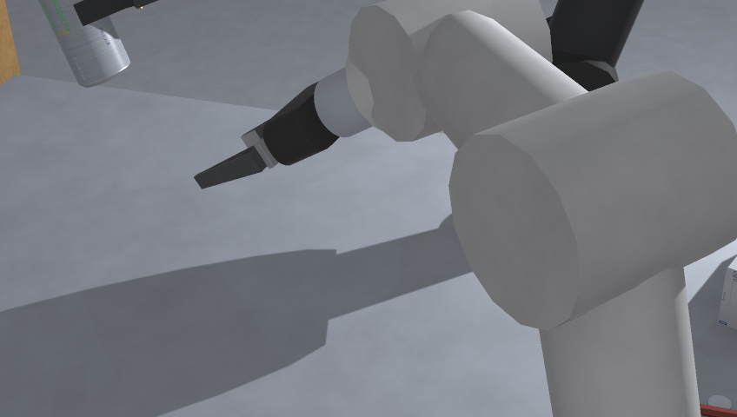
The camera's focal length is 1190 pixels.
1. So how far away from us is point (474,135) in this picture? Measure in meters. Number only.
0.586
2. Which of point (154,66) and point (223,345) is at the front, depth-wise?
point (223,345)
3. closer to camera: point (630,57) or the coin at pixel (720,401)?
coin at pixel (720,401)
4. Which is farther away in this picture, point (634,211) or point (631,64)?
point (631,64)
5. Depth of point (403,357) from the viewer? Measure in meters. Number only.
1.039
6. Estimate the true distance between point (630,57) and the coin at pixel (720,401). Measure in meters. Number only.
2.443
